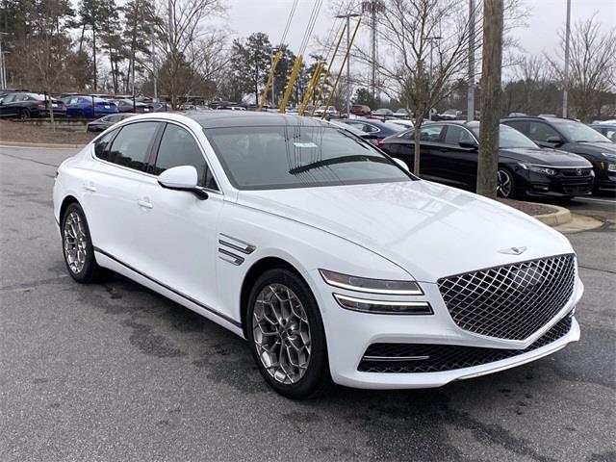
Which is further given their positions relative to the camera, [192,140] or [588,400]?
[192,140]

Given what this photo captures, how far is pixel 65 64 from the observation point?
94.4ft

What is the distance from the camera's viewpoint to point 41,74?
26.8m

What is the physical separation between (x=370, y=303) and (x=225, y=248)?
1.11 m

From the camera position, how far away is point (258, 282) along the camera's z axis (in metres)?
3.40

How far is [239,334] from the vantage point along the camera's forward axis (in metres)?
3.67

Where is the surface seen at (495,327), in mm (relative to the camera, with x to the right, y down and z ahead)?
(930, 481, 3023)

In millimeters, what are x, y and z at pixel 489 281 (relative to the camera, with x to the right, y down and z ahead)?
(891, 248, 2986)

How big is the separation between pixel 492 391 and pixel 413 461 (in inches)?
35.4

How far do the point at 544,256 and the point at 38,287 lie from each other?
4.27 meters

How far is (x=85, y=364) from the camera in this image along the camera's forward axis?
380 centimetres

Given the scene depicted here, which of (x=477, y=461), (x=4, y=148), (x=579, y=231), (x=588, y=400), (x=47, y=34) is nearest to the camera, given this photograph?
(x=477, y=461)

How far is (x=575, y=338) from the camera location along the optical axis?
3545 mm

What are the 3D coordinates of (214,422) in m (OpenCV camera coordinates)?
(-0.48, 0.98, 3.12)

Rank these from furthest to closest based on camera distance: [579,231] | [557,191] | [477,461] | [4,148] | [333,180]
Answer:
1. [4,148]
2. [557,191]
3. [579,231]
4. [333,180]
5. [477,461]

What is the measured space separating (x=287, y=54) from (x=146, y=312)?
72.9 m

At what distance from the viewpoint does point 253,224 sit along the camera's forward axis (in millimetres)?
3471

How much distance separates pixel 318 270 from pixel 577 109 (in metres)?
22.1

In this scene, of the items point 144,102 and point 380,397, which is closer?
point 380,397

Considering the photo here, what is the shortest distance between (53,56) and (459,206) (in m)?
27.7

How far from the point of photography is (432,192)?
4.21m

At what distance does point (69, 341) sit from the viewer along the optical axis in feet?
13.7
